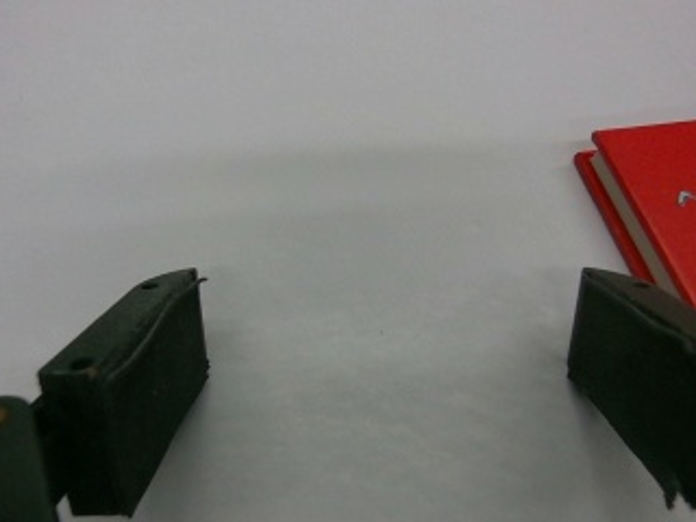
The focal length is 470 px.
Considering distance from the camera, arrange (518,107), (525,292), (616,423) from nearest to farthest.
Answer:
(616,423) < (525,292) < (518,107)

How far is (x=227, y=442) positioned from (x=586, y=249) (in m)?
0.09

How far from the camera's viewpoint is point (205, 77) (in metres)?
0.15

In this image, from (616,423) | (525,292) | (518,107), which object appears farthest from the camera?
(518,107)

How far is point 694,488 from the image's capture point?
0.200ft

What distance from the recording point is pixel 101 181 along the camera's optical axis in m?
0.13

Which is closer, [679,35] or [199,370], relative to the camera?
[199,370]

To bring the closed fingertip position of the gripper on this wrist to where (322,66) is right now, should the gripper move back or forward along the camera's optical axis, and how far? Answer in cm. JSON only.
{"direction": "forward", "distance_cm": 3.5}

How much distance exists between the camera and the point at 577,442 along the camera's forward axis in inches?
3.66

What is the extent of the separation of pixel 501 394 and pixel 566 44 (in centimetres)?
12.2

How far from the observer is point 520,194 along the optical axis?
4.87 inches

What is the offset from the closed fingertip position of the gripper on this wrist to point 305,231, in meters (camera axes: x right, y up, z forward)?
(-0.021, 0.015, 0.005)

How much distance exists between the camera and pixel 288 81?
14.5 cm

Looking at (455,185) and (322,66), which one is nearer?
(455,185)

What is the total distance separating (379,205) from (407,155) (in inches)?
0.75

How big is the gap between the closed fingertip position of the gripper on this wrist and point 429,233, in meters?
0.02

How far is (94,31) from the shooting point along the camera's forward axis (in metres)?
0.16

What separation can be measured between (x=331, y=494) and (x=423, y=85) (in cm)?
11.6

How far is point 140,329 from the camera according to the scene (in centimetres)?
6.7

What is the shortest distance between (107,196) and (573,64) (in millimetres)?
145

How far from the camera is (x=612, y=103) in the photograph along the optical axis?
0.14m

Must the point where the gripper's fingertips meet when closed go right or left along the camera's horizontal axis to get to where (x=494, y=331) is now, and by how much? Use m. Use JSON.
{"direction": "right", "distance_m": 0.022}

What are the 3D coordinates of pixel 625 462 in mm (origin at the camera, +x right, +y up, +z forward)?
(54, -39, 91)

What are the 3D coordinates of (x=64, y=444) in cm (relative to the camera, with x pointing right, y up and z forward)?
(-3.6, -2.3, 5.9)

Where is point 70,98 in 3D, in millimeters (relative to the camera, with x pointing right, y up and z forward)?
(-83, 49, 141)

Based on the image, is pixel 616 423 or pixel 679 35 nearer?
pixel 616 423
